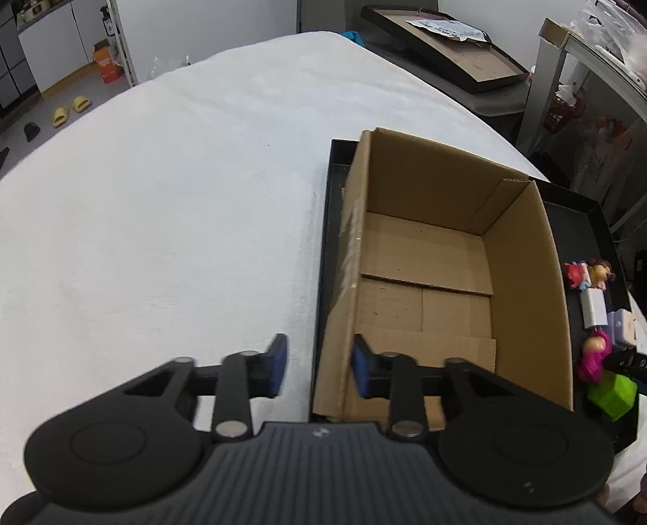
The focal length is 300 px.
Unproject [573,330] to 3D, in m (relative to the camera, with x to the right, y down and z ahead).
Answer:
(0.283, 0.067, 0.241)

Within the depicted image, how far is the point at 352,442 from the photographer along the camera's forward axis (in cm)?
5.5

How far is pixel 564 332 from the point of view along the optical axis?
0.474ft

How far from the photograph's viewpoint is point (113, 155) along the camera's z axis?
12.96 inches

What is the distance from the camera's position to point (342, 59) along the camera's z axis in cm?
45.9

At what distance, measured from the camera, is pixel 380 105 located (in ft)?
1.275

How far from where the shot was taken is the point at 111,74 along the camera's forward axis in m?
1.241

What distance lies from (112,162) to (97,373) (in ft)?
0.926

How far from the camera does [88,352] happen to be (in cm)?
20.7

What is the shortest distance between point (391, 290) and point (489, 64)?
757 millimetres

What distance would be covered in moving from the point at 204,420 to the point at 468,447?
20.2cm

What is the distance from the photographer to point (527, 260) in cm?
19.8

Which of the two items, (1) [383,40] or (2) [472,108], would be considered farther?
(1) [383,40]

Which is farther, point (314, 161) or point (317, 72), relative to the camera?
point (317, 72)

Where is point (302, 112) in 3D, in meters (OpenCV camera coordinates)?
(-0.024, -0.216, 0.372)

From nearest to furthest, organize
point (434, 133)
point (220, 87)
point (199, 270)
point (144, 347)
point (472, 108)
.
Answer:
point (144, 347)
point (199, 270)
point (434, 133)
point (220, 87)
point (472, 108)

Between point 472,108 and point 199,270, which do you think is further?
point 472,108

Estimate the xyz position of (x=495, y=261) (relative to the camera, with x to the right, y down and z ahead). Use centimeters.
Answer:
(16.3, -0.7, 24.5)

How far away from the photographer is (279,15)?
114.3 centimetres

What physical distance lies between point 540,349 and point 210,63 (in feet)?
2.156

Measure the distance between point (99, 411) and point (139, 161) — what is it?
0.366 metres

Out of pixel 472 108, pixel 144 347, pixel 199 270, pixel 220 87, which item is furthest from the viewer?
pixel 472 108

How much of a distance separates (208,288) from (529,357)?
0.263 meters
